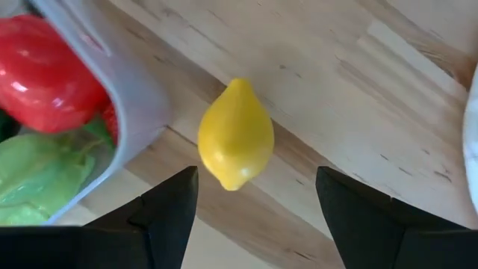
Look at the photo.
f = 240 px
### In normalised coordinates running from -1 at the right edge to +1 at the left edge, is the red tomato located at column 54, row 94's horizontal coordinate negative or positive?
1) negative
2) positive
2

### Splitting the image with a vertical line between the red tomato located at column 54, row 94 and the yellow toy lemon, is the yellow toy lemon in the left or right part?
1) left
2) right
2

